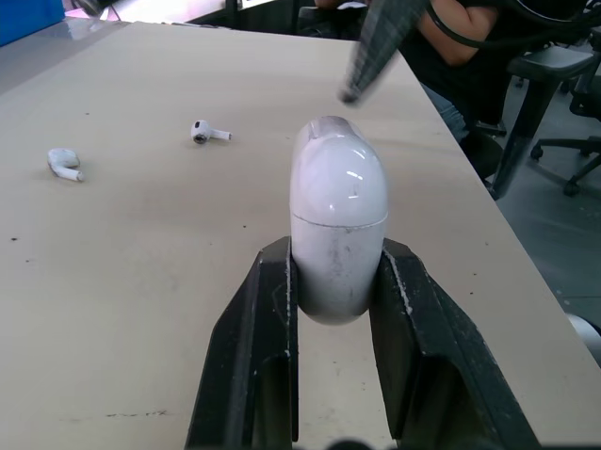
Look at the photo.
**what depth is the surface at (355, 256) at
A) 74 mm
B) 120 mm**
A) 74 mm

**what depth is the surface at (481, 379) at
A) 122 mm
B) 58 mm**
B) 58 mm

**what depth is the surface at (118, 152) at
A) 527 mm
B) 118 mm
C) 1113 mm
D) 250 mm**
D) 250 mm

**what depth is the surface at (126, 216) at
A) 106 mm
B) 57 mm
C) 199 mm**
C) 199 mm

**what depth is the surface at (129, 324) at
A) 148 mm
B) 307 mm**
A) 148 mm

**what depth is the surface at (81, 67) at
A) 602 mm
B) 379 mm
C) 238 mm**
B) 379 mm

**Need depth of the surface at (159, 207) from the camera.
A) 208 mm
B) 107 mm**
A) 208 mm

